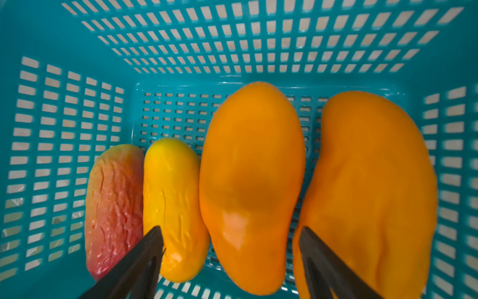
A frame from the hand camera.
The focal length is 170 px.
[request] How wide should I open the fingers to get around the big orange mango at [253, 168]?
[reply] approximately 71 mm
[request] Say the depth of the small yellow mango at [171, 194].
[reply] approximately 127 mm
[request] Tell me the actual length of the big orange mango at [253, 168].
[reply] approximately 134 mm
